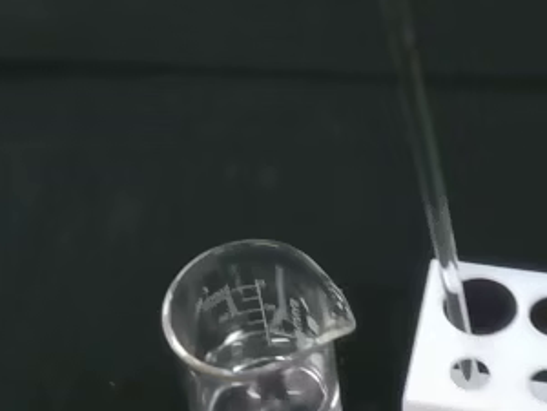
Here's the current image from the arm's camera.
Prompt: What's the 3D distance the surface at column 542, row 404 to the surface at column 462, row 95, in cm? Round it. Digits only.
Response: 28

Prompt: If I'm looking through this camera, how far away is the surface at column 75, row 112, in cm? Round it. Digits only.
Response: 68

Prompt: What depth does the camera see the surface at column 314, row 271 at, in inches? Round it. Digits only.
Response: 18

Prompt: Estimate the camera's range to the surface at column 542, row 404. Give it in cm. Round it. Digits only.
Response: 42

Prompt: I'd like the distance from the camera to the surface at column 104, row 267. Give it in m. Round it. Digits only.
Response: 0.60

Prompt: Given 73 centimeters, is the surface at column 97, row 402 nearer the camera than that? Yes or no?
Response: yes

